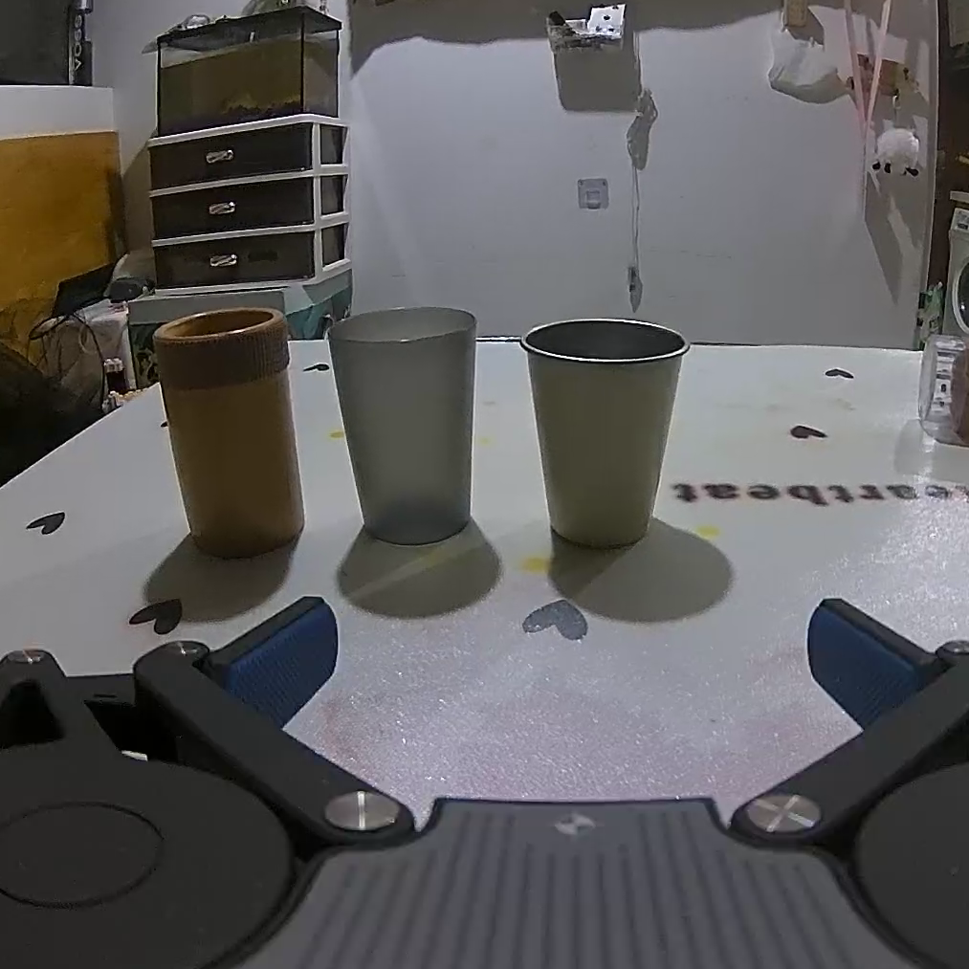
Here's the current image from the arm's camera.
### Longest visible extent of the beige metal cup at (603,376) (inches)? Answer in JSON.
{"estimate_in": 4.7}

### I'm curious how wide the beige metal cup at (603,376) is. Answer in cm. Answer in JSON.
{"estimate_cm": 6.6}

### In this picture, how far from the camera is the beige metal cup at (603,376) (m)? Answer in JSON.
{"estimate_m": 0.323}

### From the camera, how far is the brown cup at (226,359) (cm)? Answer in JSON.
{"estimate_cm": 31.2}

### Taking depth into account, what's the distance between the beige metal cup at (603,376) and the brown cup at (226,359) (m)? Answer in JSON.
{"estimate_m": 0.180}

